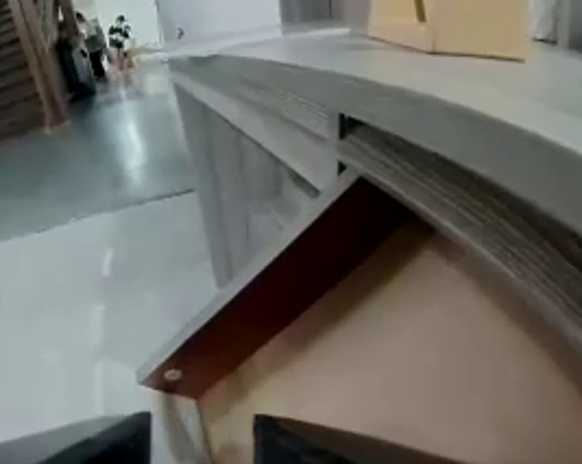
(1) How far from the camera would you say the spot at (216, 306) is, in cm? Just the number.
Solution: 18.2
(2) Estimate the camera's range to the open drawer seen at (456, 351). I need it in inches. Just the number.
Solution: 6.0
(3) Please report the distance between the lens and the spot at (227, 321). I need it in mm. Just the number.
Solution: 190
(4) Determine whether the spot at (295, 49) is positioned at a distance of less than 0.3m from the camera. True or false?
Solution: true
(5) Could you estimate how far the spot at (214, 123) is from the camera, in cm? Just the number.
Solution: 74.4
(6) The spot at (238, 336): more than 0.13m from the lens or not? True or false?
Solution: true
